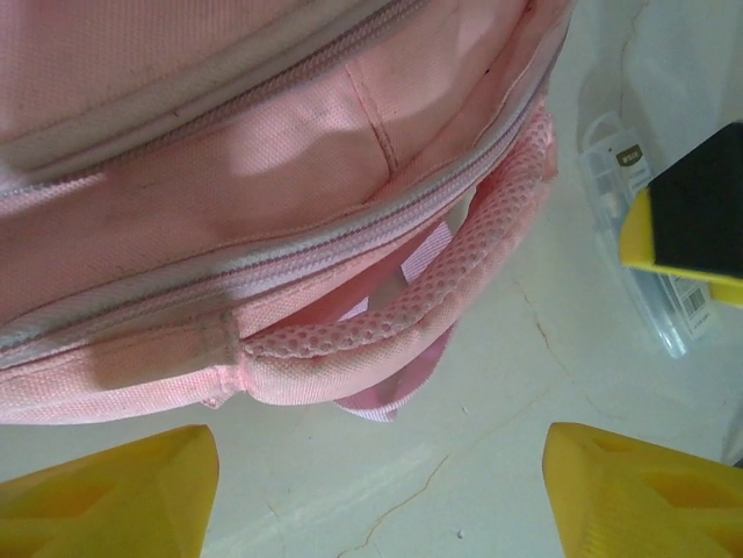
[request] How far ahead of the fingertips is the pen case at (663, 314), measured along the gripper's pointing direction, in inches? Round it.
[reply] 6 inches
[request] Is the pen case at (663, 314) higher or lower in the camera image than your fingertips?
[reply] Higher
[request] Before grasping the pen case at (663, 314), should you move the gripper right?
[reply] Yes
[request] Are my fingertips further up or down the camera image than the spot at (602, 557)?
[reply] Up
